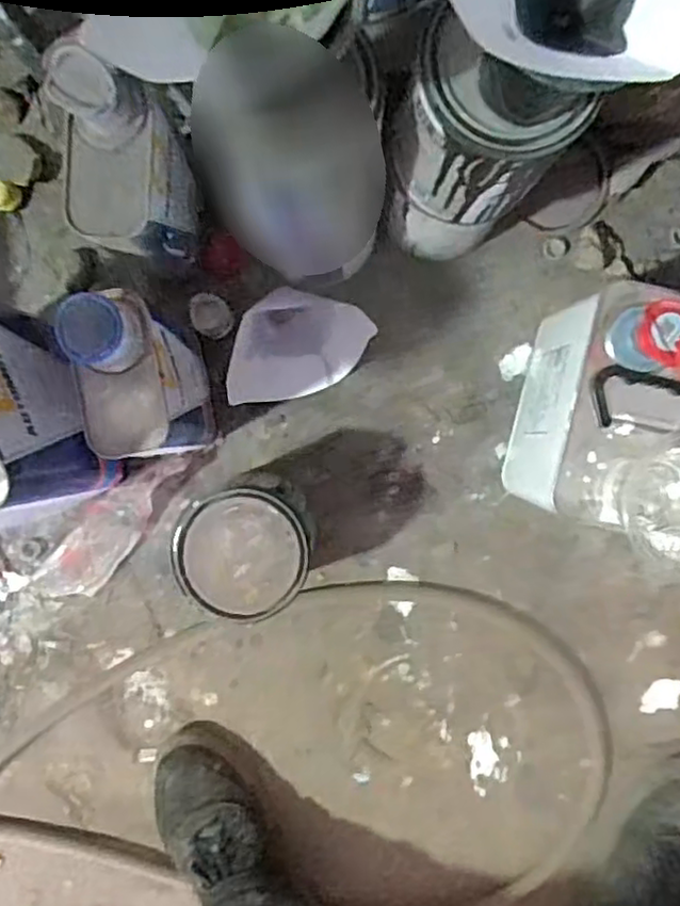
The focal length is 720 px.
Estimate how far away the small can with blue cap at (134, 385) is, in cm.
56.7
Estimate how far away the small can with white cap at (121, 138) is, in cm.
55.2
